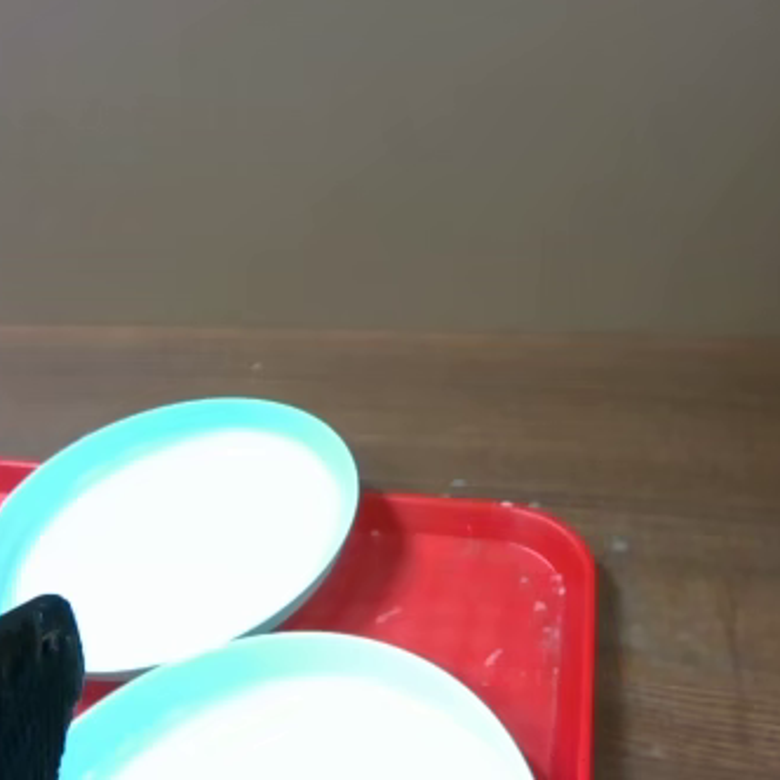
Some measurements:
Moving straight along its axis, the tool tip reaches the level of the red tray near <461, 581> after 21.6 cm.
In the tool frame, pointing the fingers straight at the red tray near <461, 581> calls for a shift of 0.6 cm right and 18.0 cm down.
